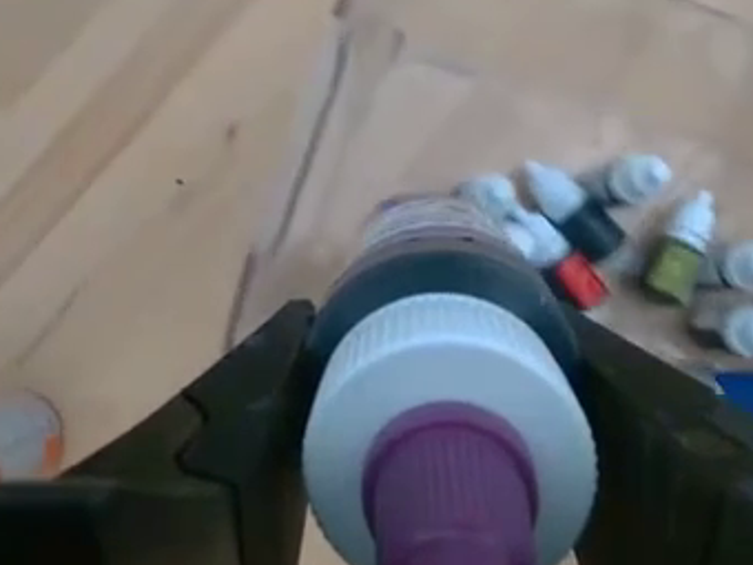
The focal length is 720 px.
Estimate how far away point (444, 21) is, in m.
0.306
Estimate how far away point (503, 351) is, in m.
0.070
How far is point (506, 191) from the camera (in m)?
0.256
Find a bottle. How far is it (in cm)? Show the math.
Pixel: (681, 251)
Opposite edges: (660, 302), (704, 191)
Span in the image = √((704 − 660)² + (302 − 191)²) = 119 px
Real span ≈ 4.9 cm
Depth = focal length × real span / span in the image = 720 × 4.9 / 119 = 29.6 cm
